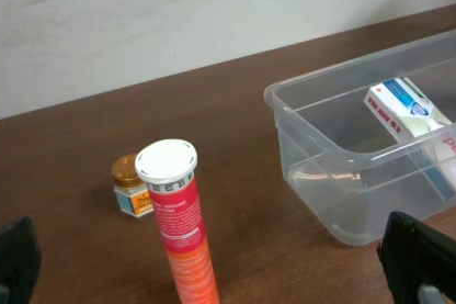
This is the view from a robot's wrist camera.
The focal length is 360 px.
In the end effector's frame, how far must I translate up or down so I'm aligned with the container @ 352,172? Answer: down 7.5cm
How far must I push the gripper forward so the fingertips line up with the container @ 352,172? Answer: ~12.8cm
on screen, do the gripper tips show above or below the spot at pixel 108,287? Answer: above
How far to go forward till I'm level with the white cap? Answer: ~8.2cm
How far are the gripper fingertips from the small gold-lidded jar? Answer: ~25.1cm
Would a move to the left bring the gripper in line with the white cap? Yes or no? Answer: yes
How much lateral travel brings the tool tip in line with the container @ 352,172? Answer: right 9.5cm
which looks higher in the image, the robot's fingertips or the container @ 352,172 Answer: the container @ 352,172
